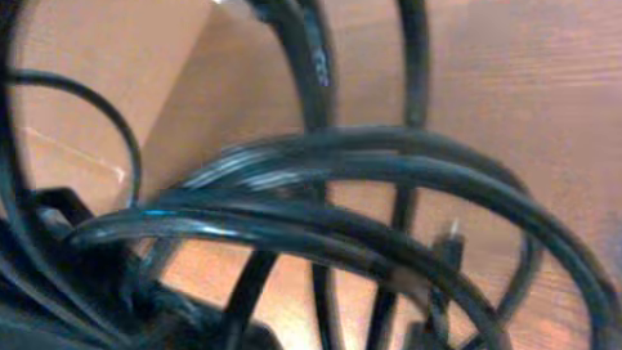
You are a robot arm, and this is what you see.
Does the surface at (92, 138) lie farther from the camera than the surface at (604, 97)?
Yes.
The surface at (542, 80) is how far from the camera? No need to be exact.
13in.
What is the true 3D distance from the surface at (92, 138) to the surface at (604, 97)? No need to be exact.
29in.
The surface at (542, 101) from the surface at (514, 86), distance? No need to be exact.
1in.
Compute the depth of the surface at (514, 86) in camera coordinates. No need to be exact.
13in.
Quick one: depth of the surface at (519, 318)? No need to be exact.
10in.
